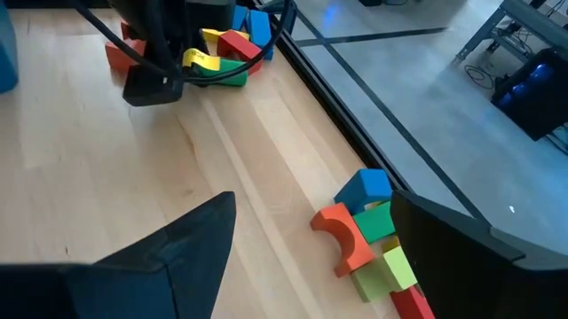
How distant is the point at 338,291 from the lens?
26.5 cm

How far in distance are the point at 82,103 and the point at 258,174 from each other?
20.4cm

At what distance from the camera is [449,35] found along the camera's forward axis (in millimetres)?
2826

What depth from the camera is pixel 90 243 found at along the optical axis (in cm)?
23.3

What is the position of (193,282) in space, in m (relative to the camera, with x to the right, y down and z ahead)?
(-0.022, 0.031, 0.071)

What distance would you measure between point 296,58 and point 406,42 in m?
2.45

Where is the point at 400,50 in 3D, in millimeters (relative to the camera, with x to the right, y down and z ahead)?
(983, -894, 2376)

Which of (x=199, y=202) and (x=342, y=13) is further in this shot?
(x=342, y=13)

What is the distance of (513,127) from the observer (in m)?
2.19

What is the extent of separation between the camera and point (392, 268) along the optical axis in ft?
0.75

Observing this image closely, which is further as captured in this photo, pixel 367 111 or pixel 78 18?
pixel 367 111

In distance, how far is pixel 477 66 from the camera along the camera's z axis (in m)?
2.59

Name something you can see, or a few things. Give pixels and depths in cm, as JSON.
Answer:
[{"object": "orange arch", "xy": [342, 235], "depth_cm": 28.4}, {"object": "blue block", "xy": [364, 188], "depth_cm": 27.1}]

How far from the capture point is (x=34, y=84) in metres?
0.30

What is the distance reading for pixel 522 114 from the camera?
2190mm

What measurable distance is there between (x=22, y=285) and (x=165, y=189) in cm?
25.6

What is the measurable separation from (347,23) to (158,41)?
2.44 m

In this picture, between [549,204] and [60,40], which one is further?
[549,204]
